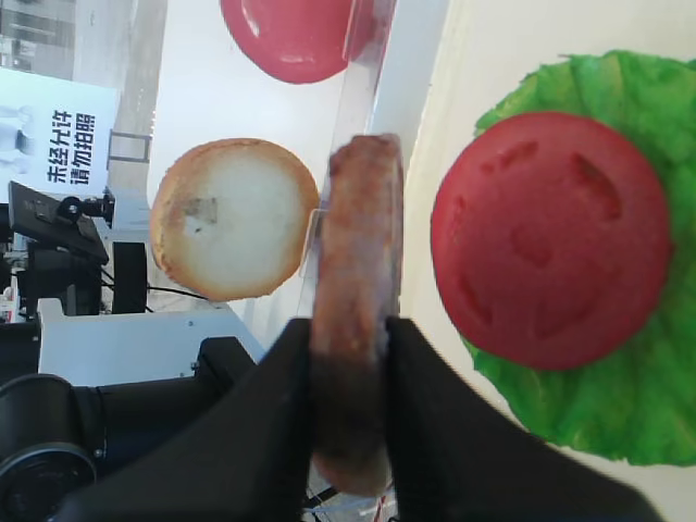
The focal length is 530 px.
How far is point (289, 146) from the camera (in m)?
0.37
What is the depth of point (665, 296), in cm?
14.2
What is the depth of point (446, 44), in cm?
24.5
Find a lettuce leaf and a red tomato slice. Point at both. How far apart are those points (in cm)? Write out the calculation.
Lettuce leaf: pixel (626, 405), depth ~ 14.9 cm
Red tomato slice: pixel (551, 245), depth ~ 16.3 cm
Difference across the image ~ 4.7 cm
Depth difference = 16.3 - 14.9 = 1.4 cm
Straight-line distance = sqrt(difference across the image**2 + depth difference**2) = sqrt(4.7**2 + 1.4**2) = 4.9 cm
